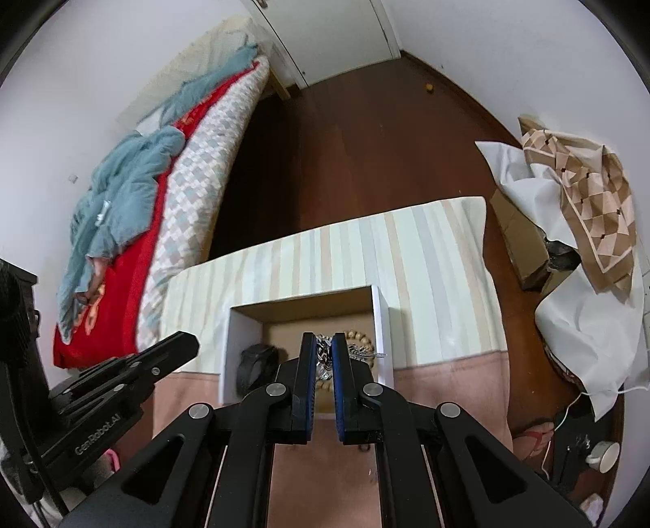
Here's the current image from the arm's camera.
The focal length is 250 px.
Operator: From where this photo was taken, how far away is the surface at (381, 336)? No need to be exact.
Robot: 20 cm
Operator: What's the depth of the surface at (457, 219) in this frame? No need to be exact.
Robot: 29 cm
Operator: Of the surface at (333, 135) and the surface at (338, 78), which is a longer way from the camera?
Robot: the surface at (338, 78)
